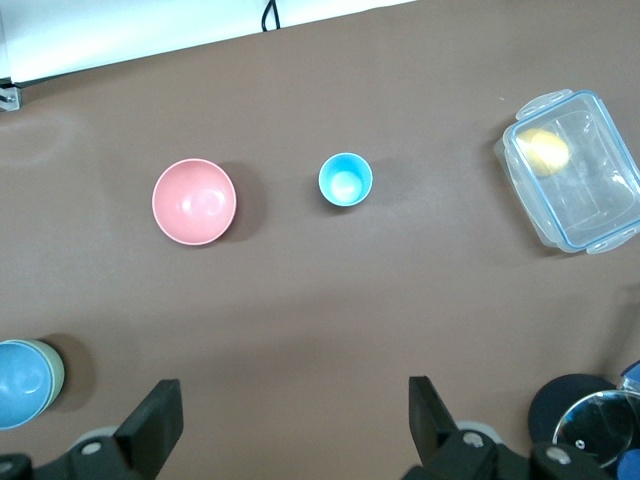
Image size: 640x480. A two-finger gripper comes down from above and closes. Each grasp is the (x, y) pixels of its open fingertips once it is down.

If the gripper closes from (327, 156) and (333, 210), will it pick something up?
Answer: Yes

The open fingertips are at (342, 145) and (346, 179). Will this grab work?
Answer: Yes

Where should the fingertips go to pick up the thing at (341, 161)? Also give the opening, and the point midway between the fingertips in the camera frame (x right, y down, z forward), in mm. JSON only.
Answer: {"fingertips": [[318, 188], [373, 178]], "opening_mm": 90, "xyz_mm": [38, -93, 620]}

